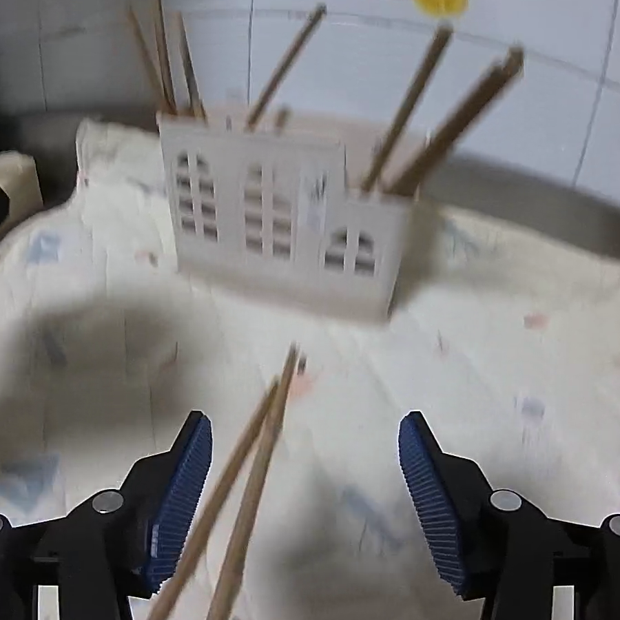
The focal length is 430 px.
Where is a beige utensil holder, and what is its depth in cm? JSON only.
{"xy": [266, 213], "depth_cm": 29.2}
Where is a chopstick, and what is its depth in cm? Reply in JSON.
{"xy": [492, 83], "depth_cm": 16.3}
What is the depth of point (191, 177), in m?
0.297
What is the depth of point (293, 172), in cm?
26.4
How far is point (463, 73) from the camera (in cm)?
30.8
